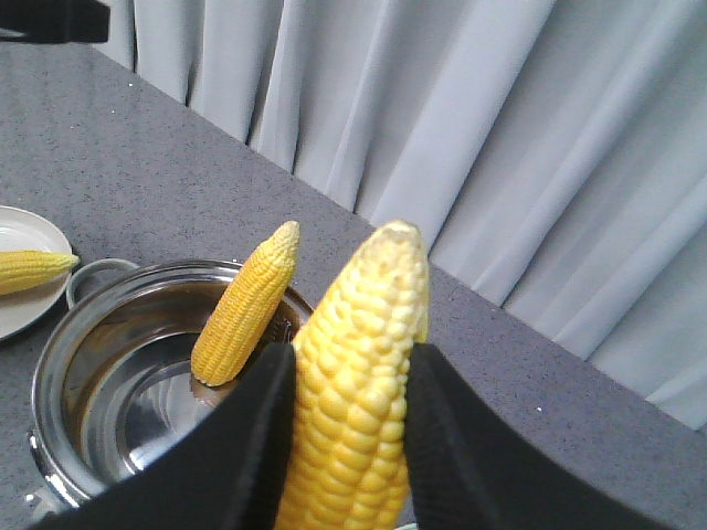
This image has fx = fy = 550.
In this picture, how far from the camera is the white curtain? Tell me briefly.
It's roughly 24.5 inches from the lens.
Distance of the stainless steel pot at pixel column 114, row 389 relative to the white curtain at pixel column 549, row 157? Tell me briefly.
I get 20.0 inches.
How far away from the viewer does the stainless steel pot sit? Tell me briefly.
It's roughly 19.1 inches from the lens.
